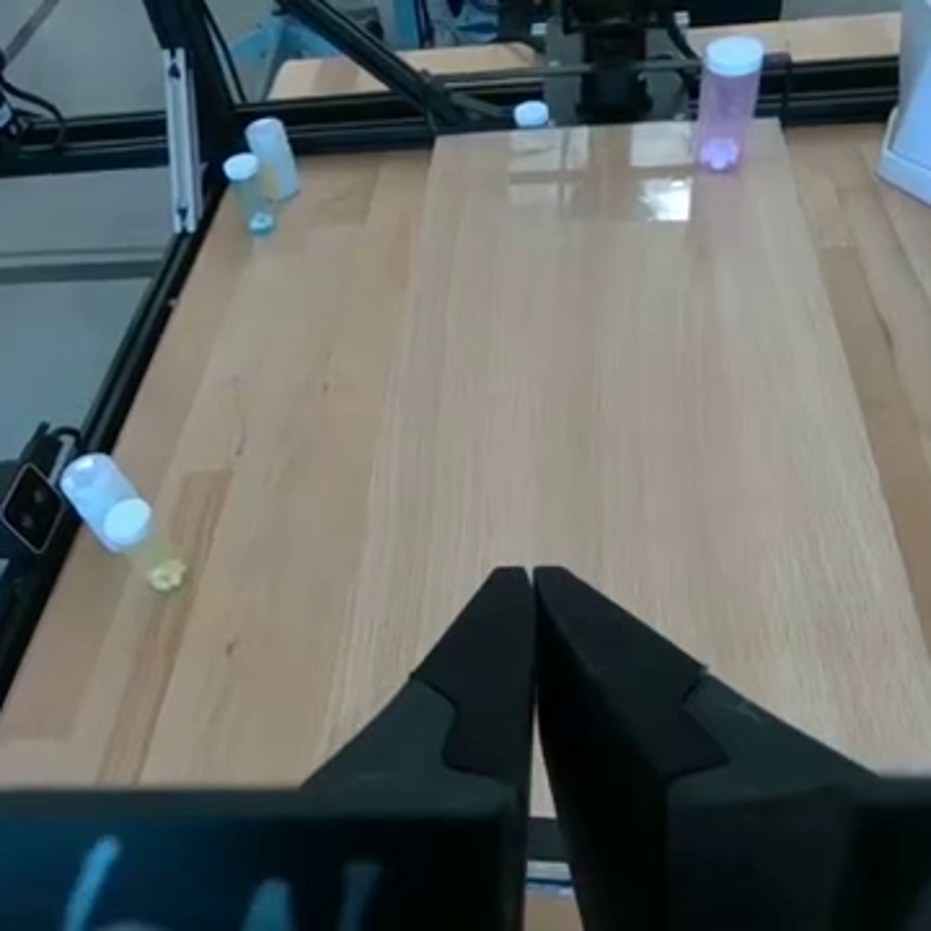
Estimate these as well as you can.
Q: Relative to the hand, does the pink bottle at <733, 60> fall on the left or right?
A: That's right.
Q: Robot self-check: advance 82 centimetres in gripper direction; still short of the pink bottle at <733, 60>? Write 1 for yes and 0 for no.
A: 0
